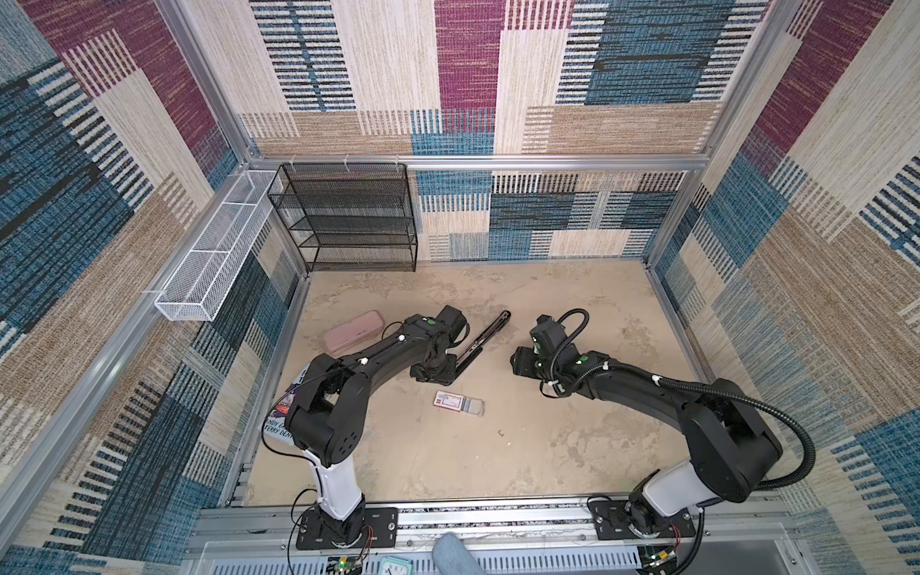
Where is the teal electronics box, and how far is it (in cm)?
(393, 565), 68.6 cm
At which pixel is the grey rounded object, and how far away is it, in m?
(451, 556), 0.688 m
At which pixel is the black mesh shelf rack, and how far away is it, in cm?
(342, 217), 112.5 cm
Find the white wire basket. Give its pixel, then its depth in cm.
(199, 287), 71.8 cm
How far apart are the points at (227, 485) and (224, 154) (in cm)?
78.8
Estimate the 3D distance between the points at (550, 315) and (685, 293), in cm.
54.0
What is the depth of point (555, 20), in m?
0.744
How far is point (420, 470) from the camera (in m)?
0.821
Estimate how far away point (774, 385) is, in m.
0.792
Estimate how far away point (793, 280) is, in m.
0.738
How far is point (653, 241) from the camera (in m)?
1.235
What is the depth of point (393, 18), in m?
0.730
